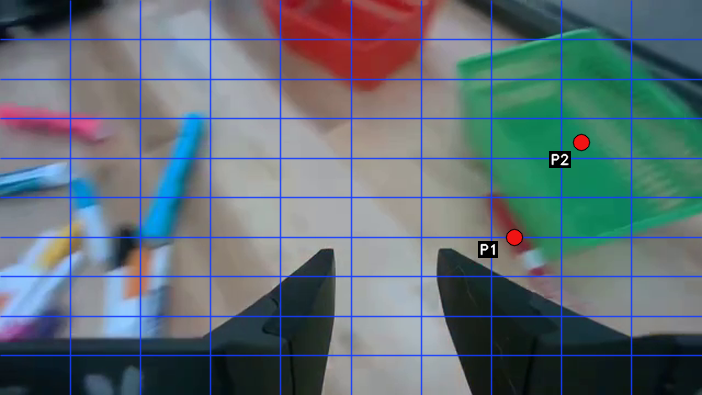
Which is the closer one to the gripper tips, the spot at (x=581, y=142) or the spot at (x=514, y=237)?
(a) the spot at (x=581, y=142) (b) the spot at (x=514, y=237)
b
